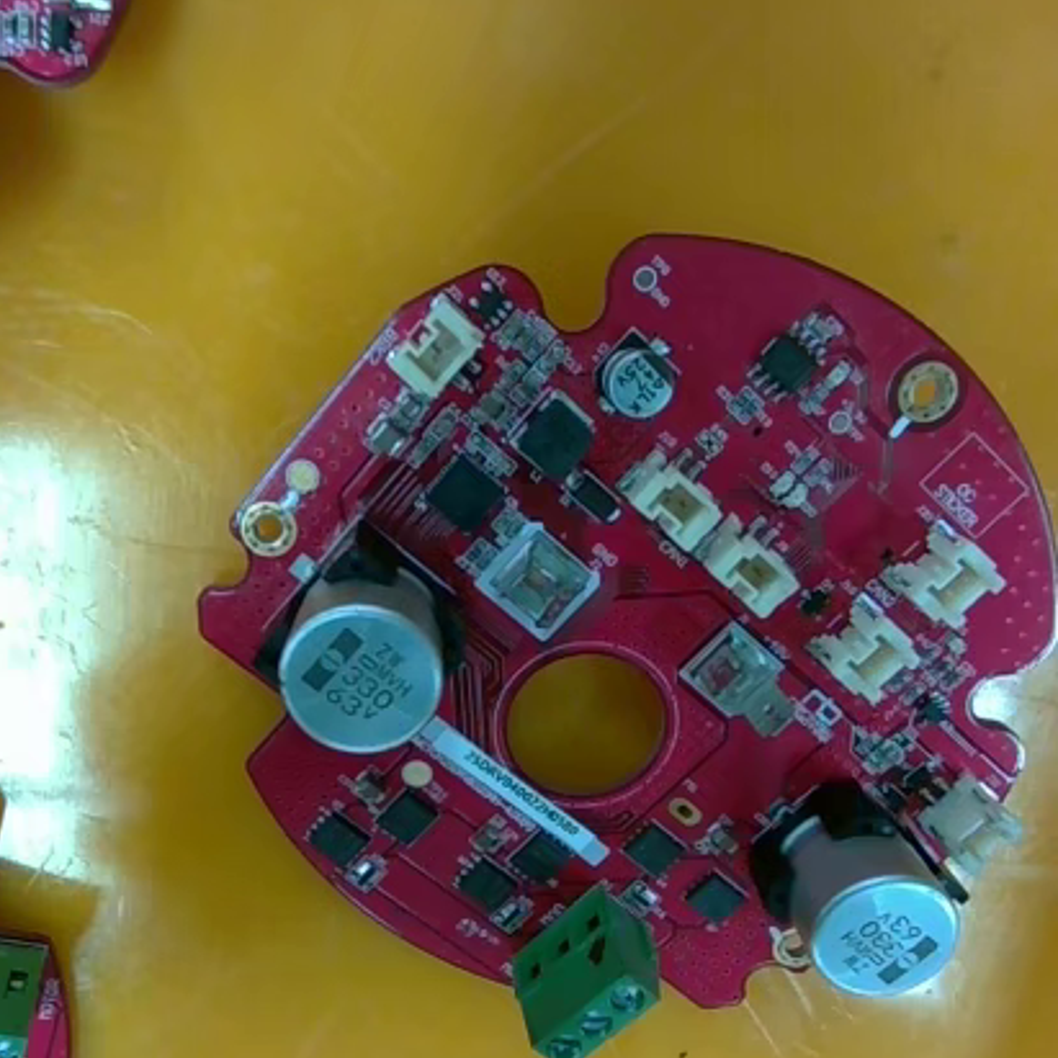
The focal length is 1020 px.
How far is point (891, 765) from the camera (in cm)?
11.7
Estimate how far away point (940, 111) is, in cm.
10.9
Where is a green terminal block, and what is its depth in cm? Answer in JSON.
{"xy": [593, 969], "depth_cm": 11.7}
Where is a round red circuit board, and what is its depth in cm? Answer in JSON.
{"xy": [837, 438], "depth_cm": 10.3}
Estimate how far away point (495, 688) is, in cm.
11.5
